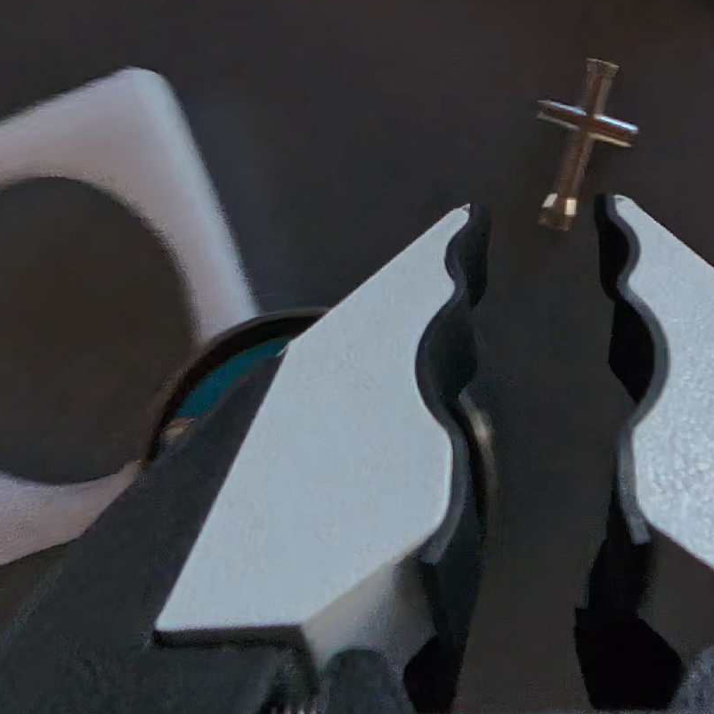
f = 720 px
Prompt: Depth to the point at (310, 176), please. Measure in centimeters.
Response: Approximately 22 centimetres.

Prompt: Taking the point at (527, 478) as the closer one, how much farther is the point at (78, 454)? Measure in centimeters.
Response: The point at (78, 454) is 5 centimetres farther back.

Prompt: I'd like to know the distance between the point at (401, 101) and the point at (78, 454). Measure in centimeters.
Response: Straight line: 15 centimetres.

Prompt: the point at (195, 212) further than 10 centimetres from cam
Return a boolean.
Response: true

Prompt: What distance separates the point at (420, 19) from the camera? Measure in centimeters.
Response: 20 centimetres, roughly.

Prompt: Camera distance of the point at (401, 101)? Measure in centimeters.
Response: Around 21 centimetres.

